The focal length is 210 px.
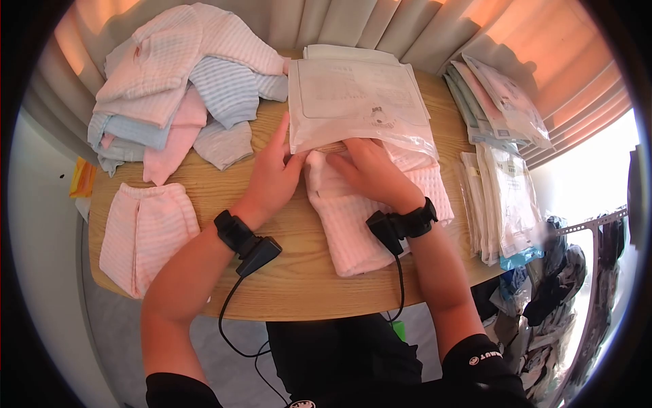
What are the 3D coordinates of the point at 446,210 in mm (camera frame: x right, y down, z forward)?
(220, 25, 347)

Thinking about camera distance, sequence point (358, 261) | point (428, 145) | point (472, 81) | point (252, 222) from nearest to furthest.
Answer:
1. point (252, 222)
2. point (358, 261)
3. point (428, 145)
4. point (472, 81)

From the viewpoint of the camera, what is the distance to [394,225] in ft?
0.948

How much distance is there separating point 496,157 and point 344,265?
0.462 m

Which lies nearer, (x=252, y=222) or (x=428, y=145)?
(x=252, y=222)

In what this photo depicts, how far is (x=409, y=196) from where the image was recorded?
0.267 meters

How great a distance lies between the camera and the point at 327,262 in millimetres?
315

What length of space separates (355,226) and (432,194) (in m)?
0.161

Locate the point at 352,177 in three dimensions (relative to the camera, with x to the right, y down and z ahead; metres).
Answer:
(0.032, -0.026, 0.288)

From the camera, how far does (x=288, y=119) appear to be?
29.2 cm

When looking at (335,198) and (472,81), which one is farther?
(472,81)

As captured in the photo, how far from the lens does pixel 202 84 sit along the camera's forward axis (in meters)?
0.266

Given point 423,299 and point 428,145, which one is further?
point 428,145

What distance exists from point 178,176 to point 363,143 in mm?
316

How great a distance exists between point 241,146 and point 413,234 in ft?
1.013

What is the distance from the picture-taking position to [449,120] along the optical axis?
46.0cm

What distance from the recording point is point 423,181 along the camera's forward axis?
34.5cm

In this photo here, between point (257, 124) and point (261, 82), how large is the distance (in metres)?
0.084

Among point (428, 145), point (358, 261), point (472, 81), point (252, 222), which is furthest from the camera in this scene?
point (472, 81)

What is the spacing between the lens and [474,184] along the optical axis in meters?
0.386

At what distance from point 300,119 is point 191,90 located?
0.220 m

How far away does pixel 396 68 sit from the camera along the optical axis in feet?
1.289

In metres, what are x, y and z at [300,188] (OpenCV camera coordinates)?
(-0.046, -0.013, 0.337)
